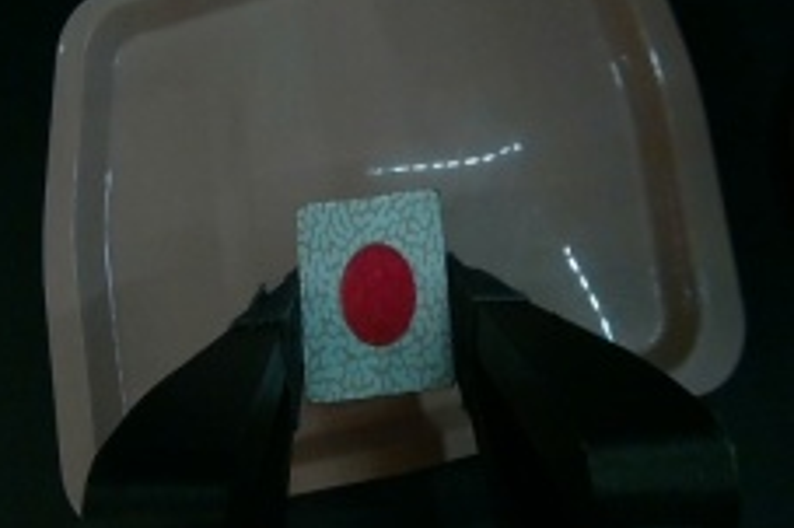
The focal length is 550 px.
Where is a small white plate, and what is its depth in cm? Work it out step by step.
Location: (508, 47)
Edges: (48, 233), (702, 113)
Size in the image = √((702 − 48)² + (233 − 113)²) = 665 px
True size ≈ 22.3 cm
Distance = focal length × true size ÷ size in the image = 550 × 22.3 ÷ 665 = 18.4 cm
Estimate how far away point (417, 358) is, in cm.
11.5
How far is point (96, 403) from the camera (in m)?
0.176
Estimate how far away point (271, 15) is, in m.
0.215
